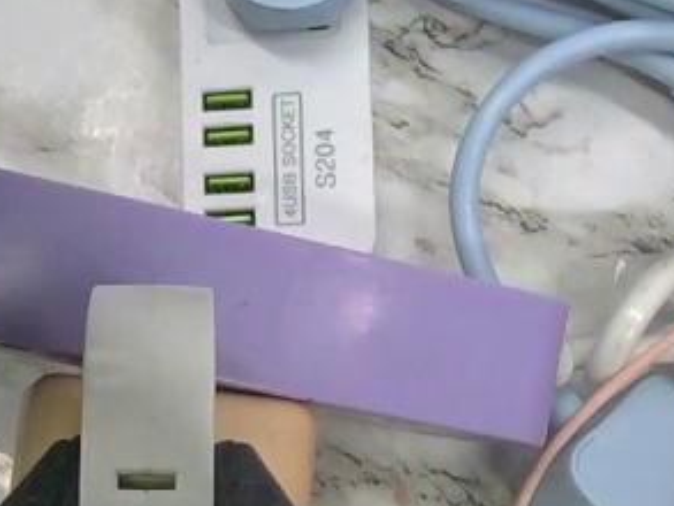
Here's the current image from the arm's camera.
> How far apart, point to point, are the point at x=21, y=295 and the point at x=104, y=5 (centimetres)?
14.7 centimetres.
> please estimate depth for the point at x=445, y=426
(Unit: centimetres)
18.0 centimetres.
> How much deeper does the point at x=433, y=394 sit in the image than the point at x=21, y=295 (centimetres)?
2.8 centimetres.
